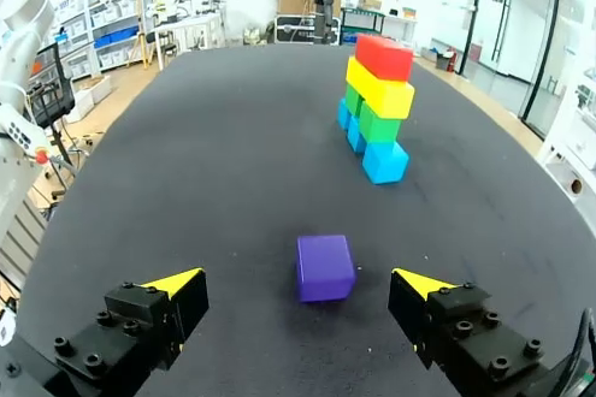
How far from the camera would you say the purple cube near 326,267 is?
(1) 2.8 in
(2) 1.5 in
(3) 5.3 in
(3) 5.3 in
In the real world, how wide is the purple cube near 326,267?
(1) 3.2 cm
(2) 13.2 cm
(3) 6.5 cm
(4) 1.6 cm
(1) 3.2 cm
